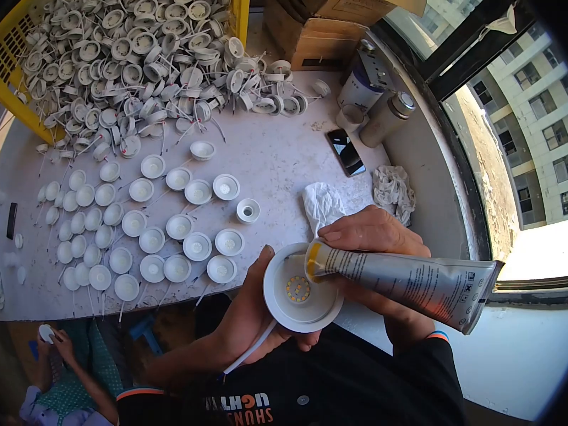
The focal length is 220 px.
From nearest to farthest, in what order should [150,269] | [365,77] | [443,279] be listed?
[443,279] → [150,269] → [365,77]

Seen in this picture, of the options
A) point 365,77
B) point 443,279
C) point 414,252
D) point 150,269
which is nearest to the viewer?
point 443,279

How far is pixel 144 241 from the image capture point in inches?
18.61

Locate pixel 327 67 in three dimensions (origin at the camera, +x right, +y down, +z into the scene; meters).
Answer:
(0.187, -0.585, 0.722)

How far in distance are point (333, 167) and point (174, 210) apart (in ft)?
1.585

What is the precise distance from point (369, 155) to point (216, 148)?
19.61 inches

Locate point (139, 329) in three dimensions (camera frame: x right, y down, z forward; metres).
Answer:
(-0.809, 0.669, 0.904)

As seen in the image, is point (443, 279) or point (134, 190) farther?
point (134, 190)

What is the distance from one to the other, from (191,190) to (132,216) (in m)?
0.191

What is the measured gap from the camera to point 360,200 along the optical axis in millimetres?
652

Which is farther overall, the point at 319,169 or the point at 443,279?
the point at 319,169

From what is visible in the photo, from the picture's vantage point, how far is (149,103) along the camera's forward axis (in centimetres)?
48.0

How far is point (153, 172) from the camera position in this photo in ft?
1.725

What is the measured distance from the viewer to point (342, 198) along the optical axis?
641 mm

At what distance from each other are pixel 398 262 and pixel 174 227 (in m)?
0.526

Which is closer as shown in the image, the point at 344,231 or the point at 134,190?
the point at 344,231

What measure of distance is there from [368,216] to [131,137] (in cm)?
66.0

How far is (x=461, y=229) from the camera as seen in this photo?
48.6cm

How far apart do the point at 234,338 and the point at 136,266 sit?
0.483 m

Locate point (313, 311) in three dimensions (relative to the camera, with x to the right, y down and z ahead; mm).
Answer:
(25, 80, 165)

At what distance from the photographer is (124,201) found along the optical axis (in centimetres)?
51.4

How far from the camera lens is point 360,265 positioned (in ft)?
0.391

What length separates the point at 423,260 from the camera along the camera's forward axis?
0.110 m
